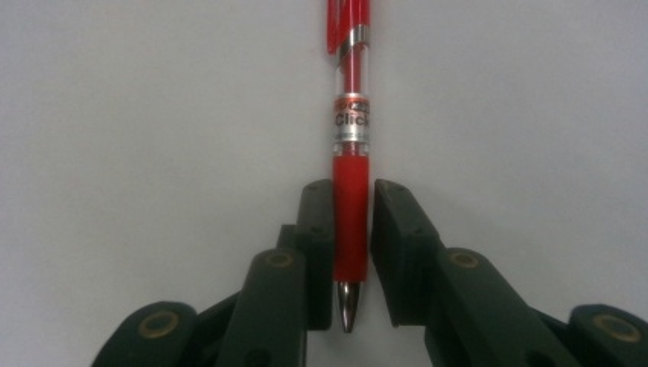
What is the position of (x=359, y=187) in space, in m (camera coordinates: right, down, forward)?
(0.010, 0.001, 0.088)

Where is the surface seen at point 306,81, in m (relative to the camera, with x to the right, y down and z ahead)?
(-0.006, -0.036, 0.117)

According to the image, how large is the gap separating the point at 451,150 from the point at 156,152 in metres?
0.103

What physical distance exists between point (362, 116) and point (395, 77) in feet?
0.121

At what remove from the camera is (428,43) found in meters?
0.117

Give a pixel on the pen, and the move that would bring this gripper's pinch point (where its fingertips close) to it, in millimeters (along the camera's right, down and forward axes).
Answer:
(352, 146), offset (-1, -16, -25)

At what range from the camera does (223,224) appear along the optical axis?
0.114 metres

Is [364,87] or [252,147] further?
[252,147]

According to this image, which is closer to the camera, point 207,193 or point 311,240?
point 311,240

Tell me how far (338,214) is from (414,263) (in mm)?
27

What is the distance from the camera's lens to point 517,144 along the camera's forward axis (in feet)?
0.371

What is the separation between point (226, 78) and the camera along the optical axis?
0.118 m

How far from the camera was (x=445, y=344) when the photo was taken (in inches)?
2.37

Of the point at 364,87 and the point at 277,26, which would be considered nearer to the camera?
the point at 364,87

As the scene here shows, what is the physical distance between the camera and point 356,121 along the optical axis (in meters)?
0.088

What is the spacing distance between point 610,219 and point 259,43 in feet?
0.441

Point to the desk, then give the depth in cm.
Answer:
(155,100), 11.8 cm

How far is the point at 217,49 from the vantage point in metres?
0.119

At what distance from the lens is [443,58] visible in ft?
0.382
